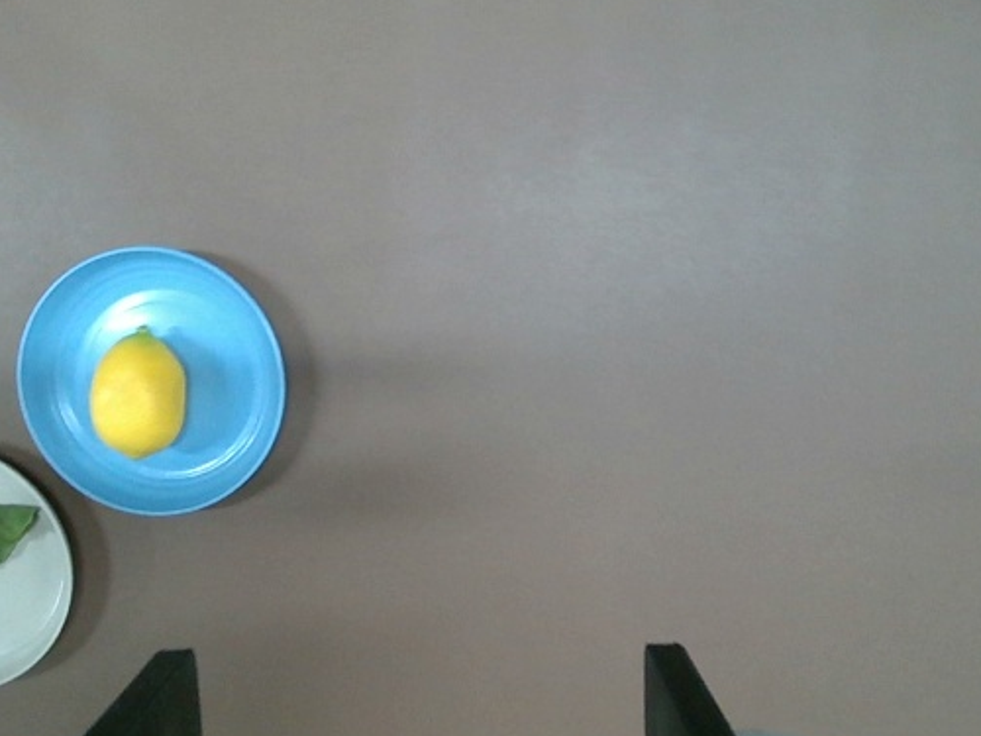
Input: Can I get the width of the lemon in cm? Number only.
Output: 7.4
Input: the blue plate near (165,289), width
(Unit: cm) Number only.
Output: 19.8
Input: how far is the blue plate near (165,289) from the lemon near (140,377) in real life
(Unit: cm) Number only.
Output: 7.9
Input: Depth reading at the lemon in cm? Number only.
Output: 51.6
